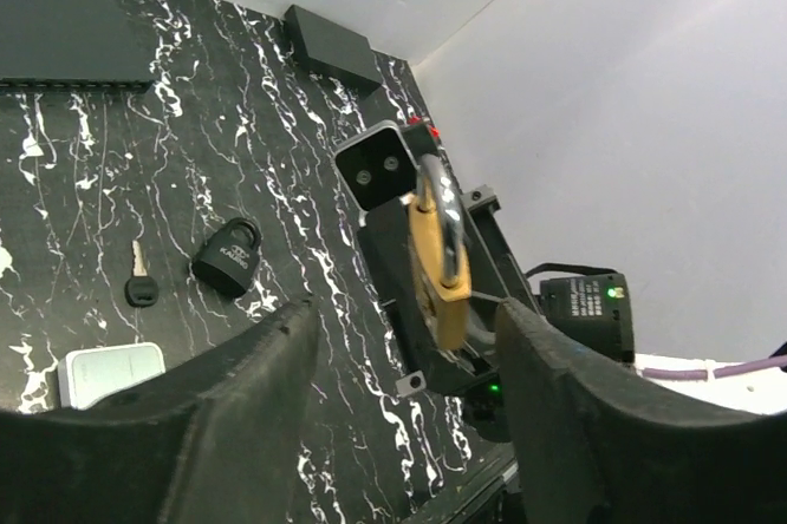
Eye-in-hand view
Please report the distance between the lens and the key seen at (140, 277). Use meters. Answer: 0.453 meters
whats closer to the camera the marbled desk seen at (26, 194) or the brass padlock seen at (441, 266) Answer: the brass padlock
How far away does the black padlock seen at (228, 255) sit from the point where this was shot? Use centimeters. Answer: 50.4 centimeters
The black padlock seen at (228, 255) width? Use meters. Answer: 0.057 meters
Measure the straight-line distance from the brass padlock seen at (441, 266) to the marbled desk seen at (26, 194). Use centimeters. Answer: 43.6 centimeters
